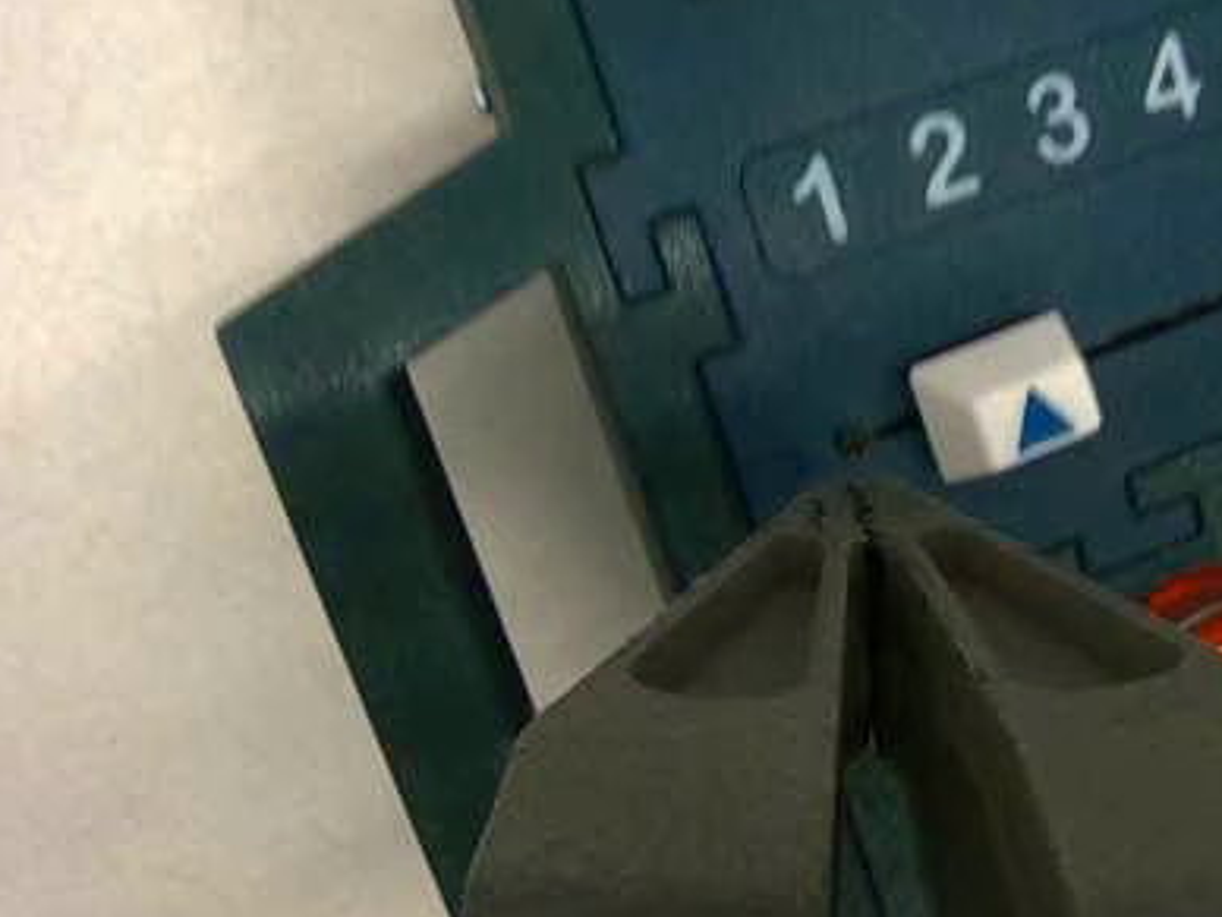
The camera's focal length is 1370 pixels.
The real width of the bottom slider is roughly 19 mm.
